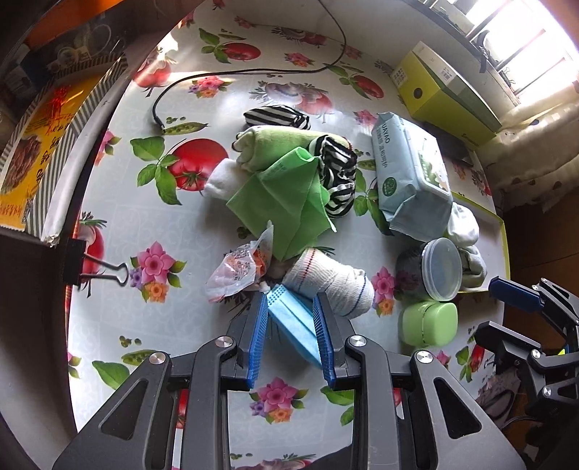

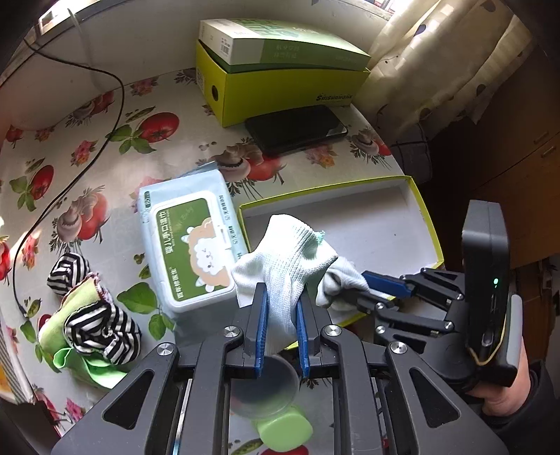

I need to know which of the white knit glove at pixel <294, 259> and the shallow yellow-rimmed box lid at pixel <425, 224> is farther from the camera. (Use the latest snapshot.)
The shallow yellow-rimmed box lid
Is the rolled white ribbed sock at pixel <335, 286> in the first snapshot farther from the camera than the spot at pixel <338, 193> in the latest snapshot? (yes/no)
No
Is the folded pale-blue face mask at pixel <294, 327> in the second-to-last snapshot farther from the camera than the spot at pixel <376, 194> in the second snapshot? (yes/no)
No
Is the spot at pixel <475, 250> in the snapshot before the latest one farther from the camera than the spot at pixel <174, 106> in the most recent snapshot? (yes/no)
No
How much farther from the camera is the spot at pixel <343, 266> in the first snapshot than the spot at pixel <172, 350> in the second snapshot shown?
12.7 centimeters
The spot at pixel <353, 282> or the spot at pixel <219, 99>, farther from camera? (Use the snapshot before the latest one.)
The spot at pixel <219, 99>
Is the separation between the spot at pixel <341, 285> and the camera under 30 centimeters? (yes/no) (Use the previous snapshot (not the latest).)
Yes
